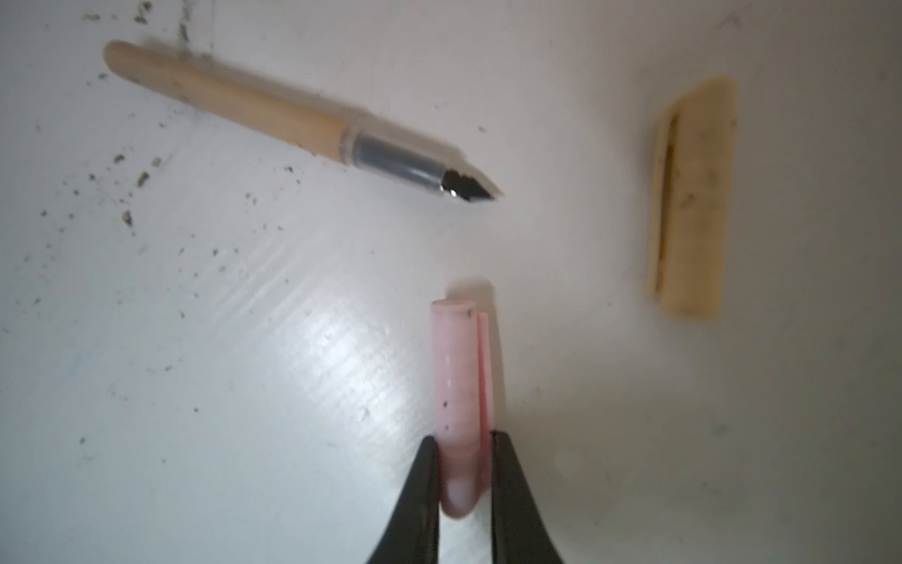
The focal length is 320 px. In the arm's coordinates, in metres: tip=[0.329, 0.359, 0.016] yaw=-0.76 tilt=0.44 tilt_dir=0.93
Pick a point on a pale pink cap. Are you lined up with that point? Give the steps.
Pale pink cap: pixel (454, 372)
Spot straight below the gripper: (458, 454)
Gap right in the picture ≈ 0.000 m
Gap up in the picture ≈ 0.025 m
Picture right, in the arm's axes = (cos(yaw), sin(yaw)) = (cos(-0.76), sin(-0.76)) = (0.725, -0.689)
Picture up, in the arm's axes = (-sin(yaw), cos(yaw)) = (0.689, 0.725)
Move = gap right * picture right + gap up * picture up = 0.000 * (0.725, -0.689) + 0.025 * (0.689, 0.725) = (0.017, 0.018) m
Target = tip + move = (0.329, 0.359) + (0.017, 0.018) = (0.346, 0.377) m
Length of the move = sqrt(0.017^2 + 0.018^2) = 0.025 m
Lined up (within 0.02 m)? 0.025 >= 0.02, so no
